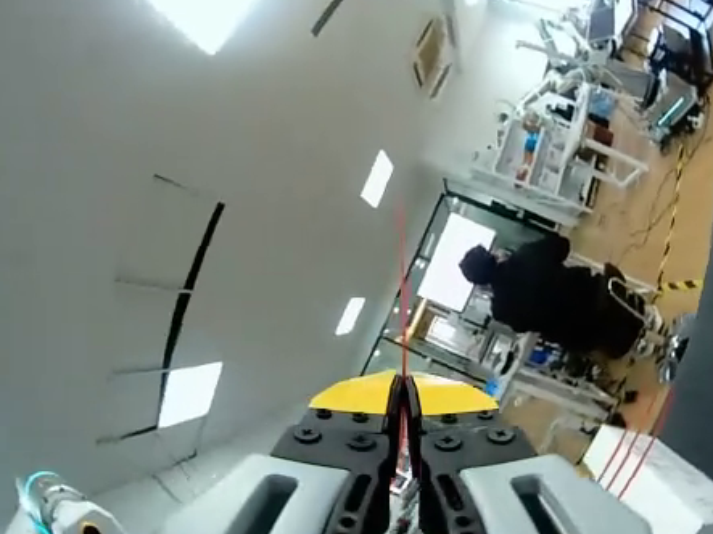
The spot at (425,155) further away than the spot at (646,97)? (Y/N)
Y

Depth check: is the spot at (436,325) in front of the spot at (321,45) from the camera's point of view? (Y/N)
N

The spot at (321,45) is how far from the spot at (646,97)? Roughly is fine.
Around 2.4 m

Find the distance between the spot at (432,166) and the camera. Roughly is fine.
Around 4.8 m

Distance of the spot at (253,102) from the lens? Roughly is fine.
Around 1.8 m

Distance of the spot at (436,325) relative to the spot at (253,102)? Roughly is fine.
Around 4.8 m

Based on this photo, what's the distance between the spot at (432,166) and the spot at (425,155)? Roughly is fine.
Around 0.2 m

